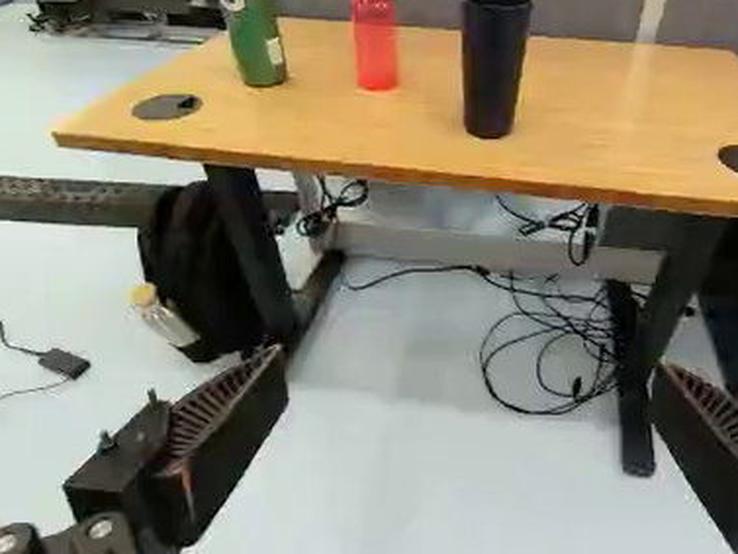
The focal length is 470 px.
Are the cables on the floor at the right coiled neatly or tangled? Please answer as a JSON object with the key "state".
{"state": "tangled"}
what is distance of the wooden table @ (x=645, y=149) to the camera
Roughly 575 mm from the viewpoint.
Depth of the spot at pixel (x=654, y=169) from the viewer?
It's about 539 mm away.
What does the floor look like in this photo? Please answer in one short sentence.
The floor is smooth and pale, almost white.
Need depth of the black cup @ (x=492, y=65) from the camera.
Close to 547 mm.
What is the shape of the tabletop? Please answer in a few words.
Flat and rectangular
